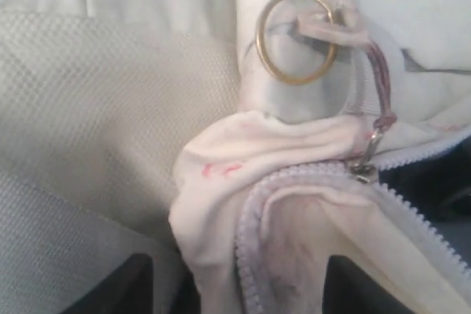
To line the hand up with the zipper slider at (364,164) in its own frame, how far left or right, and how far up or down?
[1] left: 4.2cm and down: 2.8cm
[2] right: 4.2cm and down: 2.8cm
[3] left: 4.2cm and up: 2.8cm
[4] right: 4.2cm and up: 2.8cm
4

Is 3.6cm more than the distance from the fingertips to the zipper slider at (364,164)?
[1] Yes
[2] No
2

